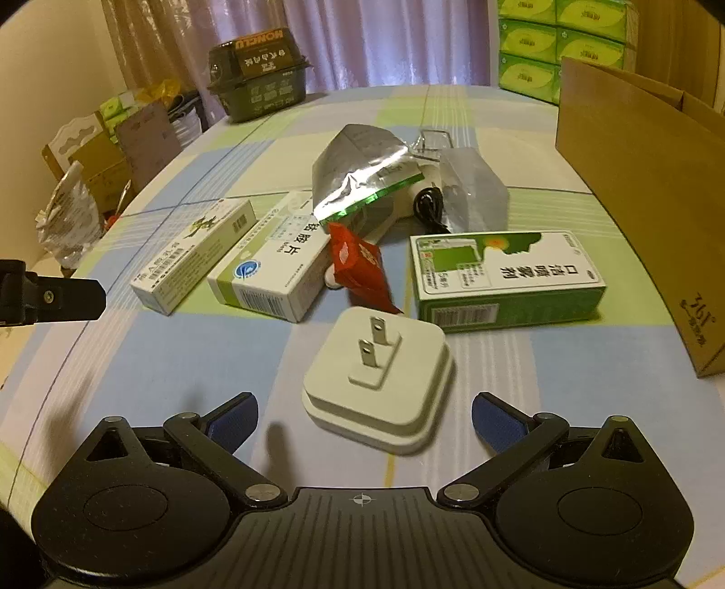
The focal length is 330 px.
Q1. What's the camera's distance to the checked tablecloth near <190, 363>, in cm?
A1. 20

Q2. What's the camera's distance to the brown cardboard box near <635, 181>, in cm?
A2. 19

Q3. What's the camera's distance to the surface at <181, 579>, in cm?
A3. 3

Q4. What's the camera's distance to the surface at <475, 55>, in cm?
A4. 109

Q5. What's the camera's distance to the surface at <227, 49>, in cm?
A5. 43

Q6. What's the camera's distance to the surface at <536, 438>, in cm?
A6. 7

